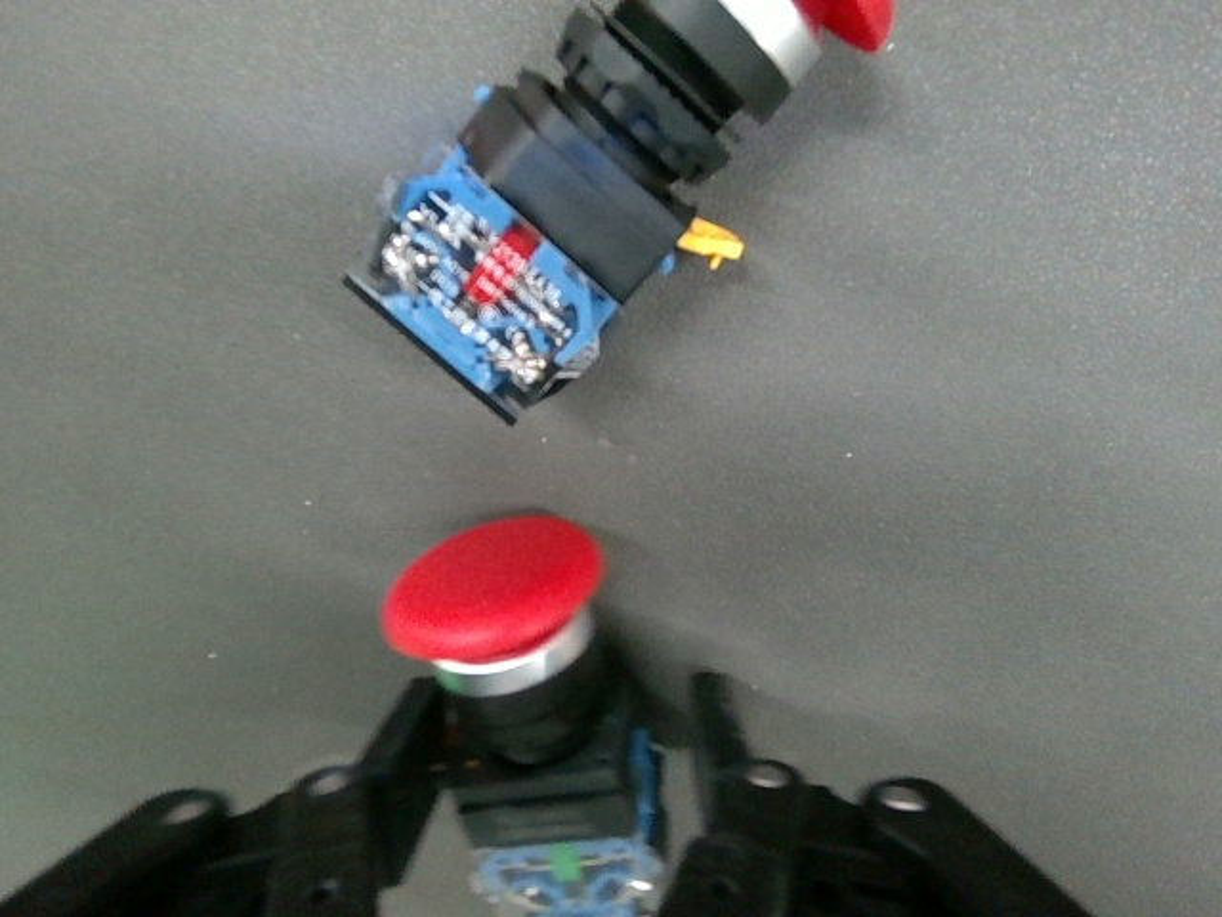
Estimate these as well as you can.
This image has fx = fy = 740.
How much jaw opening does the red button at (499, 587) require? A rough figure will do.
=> About 4cm, judging by the image.
